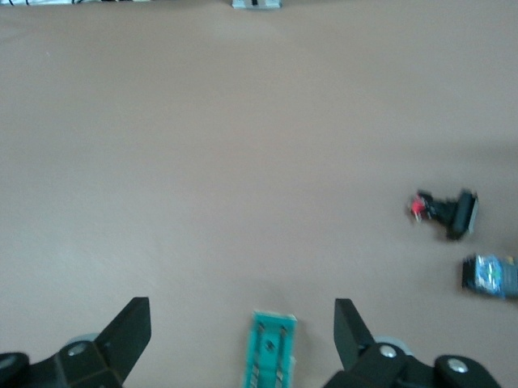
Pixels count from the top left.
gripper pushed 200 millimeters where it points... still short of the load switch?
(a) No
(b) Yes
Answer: (a) No
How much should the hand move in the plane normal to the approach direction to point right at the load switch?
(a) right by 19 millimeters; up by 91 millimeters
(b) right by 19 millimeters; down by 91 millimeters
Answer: (b) right by 19 millimeters; down by 91 millimeters
